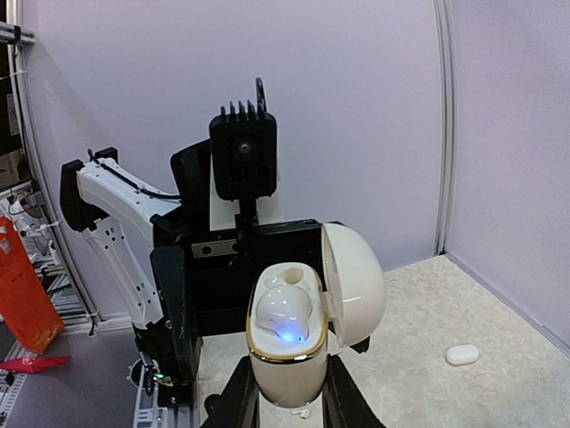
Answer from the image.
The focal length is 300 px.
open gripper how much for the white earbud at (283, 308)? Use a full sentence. The breadth of the white earbud at (283, 308) is about 1.4 cm.
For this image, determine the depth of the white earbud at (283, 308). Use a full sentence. Measured from the camera, the white earbud at (283, 308) is 7.5 cm away.
